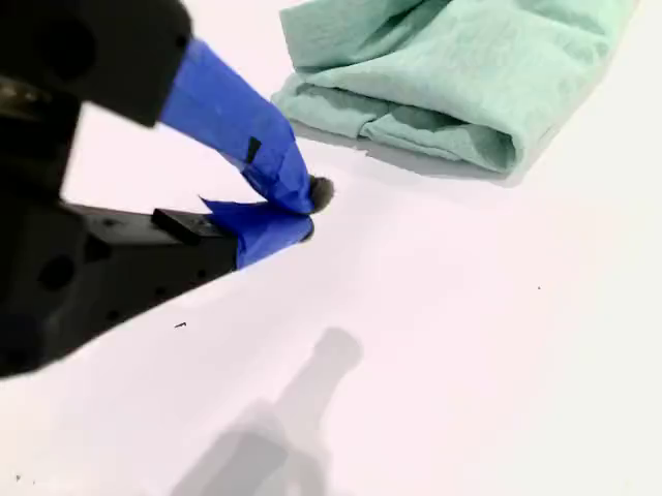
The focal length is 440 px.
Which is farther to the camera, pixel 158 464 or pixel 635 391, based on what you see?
pixel 158 464

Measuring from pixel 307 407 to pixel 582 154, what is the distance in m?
0.139

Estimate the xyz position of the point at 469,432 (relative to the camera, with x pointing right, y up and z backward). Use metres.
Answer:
(0.032, -0.059, -0.124)

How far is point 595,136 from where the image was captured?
16.8 cm

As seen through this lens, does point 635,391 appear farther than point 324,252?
No

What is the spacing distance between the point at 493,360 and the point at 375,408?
40 mm

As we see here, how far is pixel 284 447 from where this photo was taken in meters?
0.145

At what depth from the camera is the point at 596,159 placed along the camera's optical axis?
0.162 m

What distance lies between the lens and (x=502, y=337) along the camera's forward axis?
0.448 ft

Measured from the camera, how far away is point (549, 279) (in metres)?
0.142

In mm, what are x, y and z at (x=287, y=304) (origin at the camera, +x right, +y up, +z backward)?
(-27, -29, -181)

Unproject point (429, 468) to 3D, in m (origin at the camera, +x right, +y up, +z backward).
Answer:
(0.021, -0.069, -0.123)

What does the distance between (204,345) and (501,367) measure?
11.9 centimetres

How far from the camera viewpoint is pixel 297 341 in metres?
0.168

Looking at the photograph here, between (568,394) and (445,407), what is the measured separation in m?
0.033

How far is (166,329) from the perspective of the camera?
0.662ft

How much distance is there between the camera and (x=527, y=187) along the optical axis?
0.167 metres

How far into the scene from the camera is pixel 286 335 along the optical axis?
0.564 ft

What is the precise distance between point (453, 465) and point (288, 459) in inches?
2.07

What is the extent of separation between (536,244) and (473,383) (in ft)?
0.182

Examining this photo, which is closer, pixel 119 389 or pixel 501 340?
pixel 501 340
